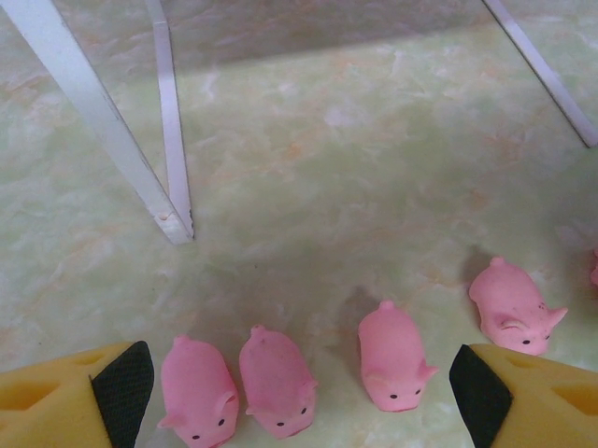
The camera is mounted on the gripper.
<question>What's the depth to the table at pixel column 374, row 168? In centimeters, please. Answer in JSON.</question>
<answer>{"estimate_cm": 24}</answer>
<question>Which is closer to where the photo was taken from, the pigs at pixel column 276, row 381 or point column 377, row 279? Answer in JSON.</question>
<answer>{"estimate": "pigs at pixel column 276, row 381"}</answer>
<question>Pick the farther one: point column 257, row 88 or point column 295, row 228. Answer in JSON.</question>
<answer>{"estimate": "point column 257, row 88"}</answer>
